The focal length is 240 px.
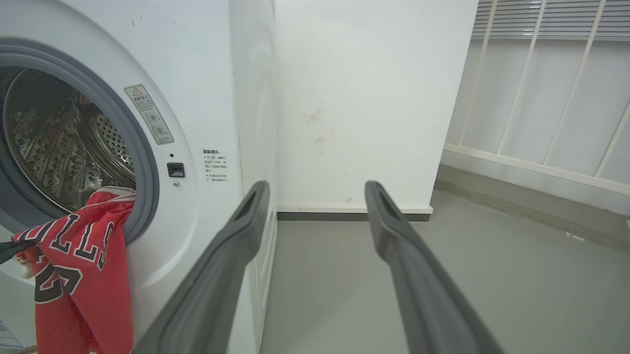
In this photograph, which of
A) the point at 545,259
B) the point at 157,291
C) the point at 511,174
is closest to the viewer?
the point at 157,291

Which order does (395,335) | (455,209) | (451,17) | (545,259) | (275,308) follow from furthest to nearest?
(455,209)
(545,259)
(451,17)
(275,308)
(395,335)

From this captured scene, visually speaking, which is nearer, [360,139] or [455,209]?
[360,139]

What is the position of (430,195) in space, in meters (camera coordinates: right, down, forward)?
(0.517, 0.099, 1.076)

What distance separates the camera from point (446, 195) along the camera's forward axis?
1370mm

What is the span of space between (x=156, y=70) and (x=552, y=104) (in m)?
1.715

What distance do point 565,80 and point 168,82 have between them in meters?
1.708

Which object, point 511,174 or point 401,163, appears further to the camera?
point 511,174

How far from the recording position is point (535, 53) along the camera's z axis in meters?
1.189

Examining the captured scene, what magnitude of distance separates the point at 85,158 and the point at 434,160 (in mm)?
1199

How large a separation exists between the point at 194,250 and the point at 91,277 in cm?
14.2

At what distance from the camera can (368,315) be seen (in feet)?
2.214

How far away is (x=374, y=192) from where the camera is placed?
0.340 ft

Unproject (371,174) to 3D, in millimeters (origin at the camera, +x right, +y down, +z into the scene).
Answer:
(242, 2, 1019)

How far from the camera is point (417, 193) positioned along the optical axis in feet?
3.505

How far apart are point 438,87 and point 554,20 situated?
0.821 m

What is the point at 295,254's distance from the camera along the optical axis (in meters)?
0.900

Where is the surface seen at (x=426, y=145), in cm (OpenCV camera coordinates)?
(45.9, -11.6, 99.0)

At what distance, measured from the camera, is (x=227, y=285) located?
0.069 meters

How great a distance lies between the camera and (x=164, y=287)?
1.383 feet

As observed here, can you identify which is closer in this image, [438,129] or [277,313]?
[277,313]

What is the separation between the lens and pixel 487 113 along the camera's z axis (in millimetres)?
1376

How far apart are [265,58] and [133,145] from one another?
1.014ft
